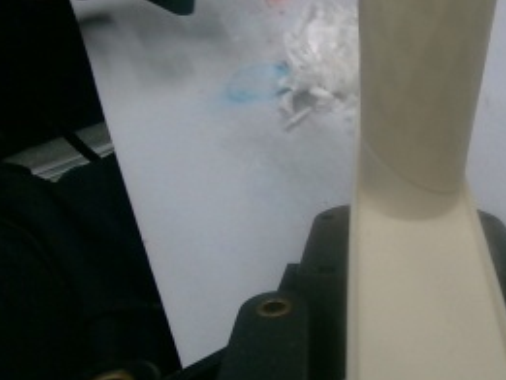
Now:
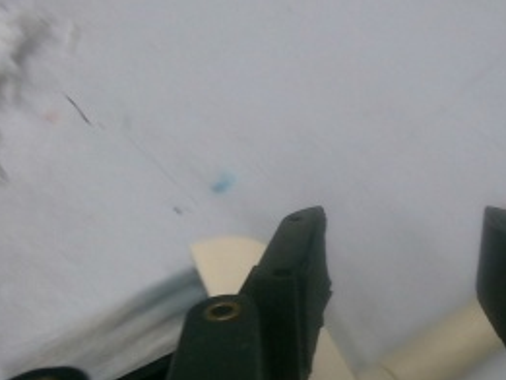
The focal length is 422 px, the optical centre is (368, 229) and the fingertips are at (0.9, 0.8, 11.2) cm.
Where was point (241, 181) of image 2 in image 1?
out of view
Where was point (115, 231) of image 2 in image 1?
[488, 173]
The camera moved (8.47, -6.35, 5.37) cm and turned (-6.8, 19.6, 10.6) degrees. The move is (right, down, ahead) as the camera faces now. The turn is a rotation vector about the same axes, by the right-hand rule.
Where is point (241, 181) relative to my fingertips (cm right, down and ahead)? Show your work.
Same point in image 1: out of view, so can't triangulate
Depth by eye: about 19.8 cm
Right of the camera = (x - centre x) * depth / focal length = (241 - 368) * 19.8 / 422 = -6.0 cm
Down from the camera = (y - centre y) * depth / focal length = (181 - 229) * 19.8 / 422 = -2.3 cm
From the fingertips = (right, down, depth) - fingertips = (-6.0, -2.3, 19.8) - (0.9, 0.8, 11.2) = (-6.9, -3.1, 8.6) cm
Between the fingers? no
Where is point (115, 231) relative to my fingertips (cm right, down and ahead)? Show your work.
Same point in image 1: (488, 173)
Lens distortion: small
Corrected for the turn = (488, 173) rotated by (6.8, -19.6, -10.6) degrees = (325, 116)
Disparity in x = 325 - 115 = 210 px
Pixels from centre = 325 - 368 = -43 px
Depth = (focal length * move right - pixels from centre * move ahead) / disparity = (422 * 8.47 - (-43) * 5.37) / 210 = (3574.34 - (-230.91)) / 210 = 3805.25 / 210 = 18.1 cm
Right of the camera = (x - centre x) * depth / focal length = (115 - 368) * 18.1 / 422 = -10.9 cm
Down from the camera = (y - centre y) * depth / focal length = (231 - 229) * 18.1 / 422 = 0.1 cm
From the fingertips = (right, down, depth) - fingertips = (-10.9, 0.1, 18.1) - (0.9, 0.8, 11.2) = (-11.8, -0.7, 6.9) cm
Between the fingers? no
